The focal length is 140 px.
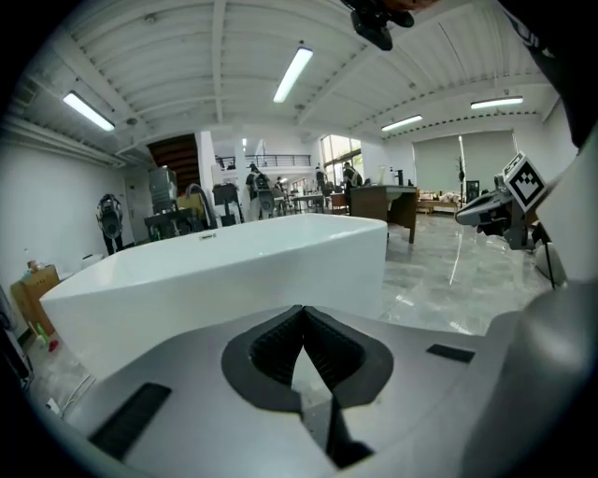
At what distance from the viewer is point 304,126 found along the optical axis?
10.134 ft

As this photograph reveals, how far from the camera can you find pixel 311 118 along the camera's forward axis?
3029mm

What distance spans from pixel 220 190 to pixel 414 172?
19.694 feet

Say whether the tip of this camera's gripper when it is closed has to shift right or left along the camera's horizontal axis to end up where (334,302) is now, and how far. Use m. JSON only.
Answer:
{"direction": "right", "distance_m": 0.097}

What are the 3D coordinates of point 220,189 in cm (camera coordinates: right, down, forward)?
(-182.5, -108.9, 286.2)

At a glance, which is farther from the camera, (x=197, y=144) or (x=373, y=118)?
(x=373, y=118)

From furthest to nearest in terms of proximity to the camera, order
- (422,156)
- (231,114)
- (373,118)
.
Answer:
(422,156)
(373,118)
(231,114)

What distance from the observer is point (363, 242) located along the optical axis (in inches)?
15.54

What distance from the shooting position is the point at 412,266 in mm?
1091

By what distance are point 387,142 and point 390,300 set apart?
5.956 metres

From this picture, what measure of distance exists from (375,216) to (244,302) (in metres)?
1.400

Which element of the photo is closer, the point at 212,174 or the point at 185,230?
the point at 185,230

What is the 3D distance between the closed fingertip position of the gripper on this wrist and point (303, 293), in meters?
0.249

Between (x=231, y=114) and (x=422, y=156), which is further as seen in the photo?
(x=422, y=156)

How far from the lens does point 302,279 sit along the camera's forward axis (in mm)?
332

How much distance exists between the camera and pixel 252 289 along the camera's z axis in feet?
0.940

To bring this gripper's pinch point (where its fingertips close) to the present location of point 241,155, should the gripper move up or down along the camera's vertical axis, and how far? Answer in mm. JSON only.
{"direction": "up", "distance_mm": 1872}

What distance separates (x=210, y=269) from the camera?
24.4 cm

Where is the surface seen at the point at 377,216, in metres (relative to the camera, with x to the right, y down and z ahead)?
(0.760, -0.216, 1.294)

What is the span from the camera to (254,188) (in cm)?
243.3

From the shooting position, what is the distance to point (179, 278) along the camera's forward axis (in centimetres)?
22.1

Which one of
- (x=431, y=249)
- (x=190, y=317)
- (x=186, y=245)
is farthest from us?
(x=431, y=249)

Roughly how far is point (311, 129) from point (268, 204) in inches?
101.43

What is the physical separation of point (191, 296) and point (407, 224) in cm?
218.9

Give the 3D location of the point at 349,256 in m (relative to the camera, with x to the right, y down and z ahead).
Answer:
(0.139, 0.052, 0.381)

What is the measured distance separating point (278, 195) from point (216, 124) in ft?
7.294

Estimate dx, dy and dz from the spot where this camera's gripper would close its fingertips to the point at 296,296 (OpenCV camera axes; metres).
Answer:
(-0.017, 0.093, 0.226)
